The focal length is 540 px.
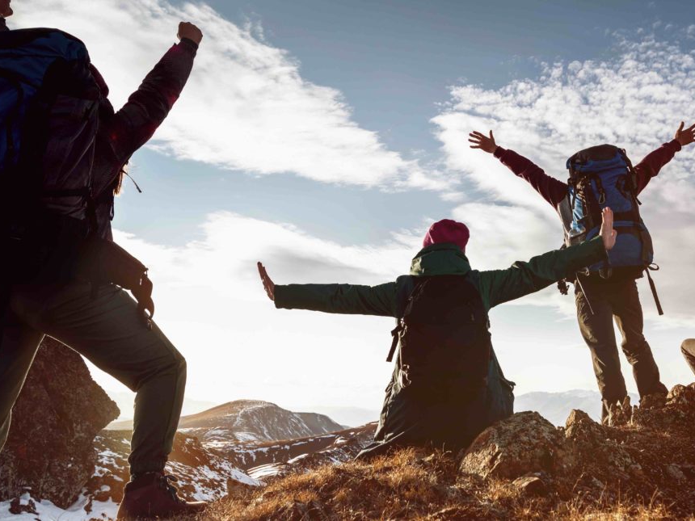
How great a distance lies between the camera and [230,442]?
46.8 m

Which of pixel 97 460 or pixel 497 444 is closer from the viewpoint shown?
pixel 497 444

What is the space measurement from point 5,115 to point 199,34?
170 cm

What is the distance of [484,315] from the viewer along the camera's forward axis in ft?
18.6

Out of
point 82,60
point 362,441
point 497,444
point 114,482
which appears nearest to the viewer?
point 82,60

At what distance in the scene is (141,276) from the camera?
4237mm

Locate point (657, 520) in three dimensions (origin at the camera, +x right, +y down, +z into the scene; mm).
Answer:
(2301, 1930, 3681)

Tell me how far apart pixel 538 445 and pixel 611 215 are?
2518mm

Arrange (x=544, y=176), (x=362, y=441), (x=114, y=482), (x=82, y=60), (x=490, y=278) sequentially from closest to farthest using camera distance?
(x=82, y=60), (x=490, y=278), (x=544, y=176), (x=114, y=482), (x=362, y=441)

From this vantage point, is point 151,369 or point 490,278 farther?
point 490,278

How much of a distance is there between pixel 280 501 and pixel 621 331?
5.32 meters

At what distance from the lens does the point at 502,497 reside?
4.33 m

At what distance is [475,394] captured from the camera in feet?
18.7

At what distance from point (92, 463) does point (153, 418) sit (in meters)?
9.03

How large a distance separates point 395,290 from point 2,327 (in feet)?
11.9

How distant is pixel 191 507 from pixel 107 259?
93.7 inches

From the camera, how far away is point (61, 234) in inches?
154

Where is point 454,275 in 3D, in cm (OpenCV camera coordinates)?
(121, 17, 578)

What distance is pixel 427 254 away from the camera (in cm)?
603

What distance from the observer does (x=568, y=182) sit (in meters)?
8.14

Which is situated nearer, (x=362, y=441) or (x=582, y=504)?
(x=582, y=504)

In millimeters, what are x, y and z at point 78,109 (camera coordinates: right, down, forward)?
(-1732, -995, 3805)

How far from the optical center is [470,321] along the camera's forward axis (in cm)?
558
